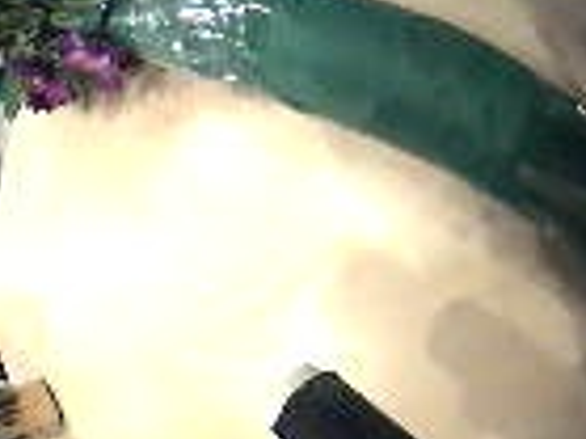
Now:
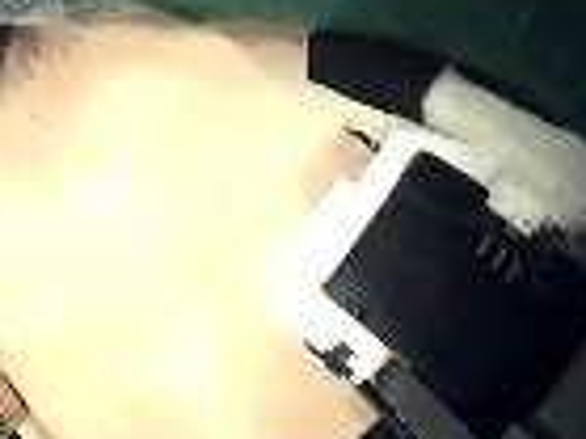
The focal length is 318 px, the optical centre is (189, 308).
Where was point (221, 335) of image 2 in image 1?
[314, 340]
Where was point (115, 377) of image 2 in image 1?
[181, 389]
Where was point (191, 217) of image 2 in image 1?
[306, 222]
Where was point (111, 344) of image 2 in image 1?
[188, 351]
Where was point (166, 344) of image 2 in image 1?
[251, 350]
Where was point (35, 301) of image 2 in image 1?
[113, 305]
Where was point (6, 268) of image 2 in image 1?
[89, 270]
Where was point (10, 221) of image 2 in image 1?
[109, 223]
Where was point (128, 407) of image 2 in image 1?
[186, 424]
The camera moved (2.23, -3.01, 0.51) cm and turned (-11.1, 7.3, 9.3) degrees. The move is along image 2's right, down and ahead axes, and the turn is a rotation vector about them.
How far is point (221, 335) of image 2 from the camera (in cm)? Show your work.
Match in image 1: (314, 340)
Lens distortion: small
With the camera's turn undone = (314, 340) rotated by (11.1, -7.3, -9.3) degrees = (268, 262)
Shift in y = 262 - 335 = -73 px
Pixels from centre = 262 - 308 = -46 px
Depth = (focal length * move down - pixels from centre * move ahead) / shift = (318 * (-3.01) - (-46) * 0.51) / (-73) = (-957.18 - (-23.46)) / (-73) = -933.72 / (-73) = 12.8 cm
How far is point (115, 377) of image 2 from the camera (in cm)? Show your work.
Match in image 1: (181, 389)
Lens distortion: small
With the camera's turn undone = (181, 389) rotated by (11.1, -7.3, -9.3) degrees = (149, 330)
Shift in y = 330 - 377 = -47 px
Pixels from centre = 330 - 308 = 22 px
Depth = (focal length * move down - pixels from centre * move ahead) / shift = (318 * (-3.01) - 22 * 0.51) / (-47) = (-957.18 - 11.22) / (-47) = -968.4 / (-47) = 20.6 cm
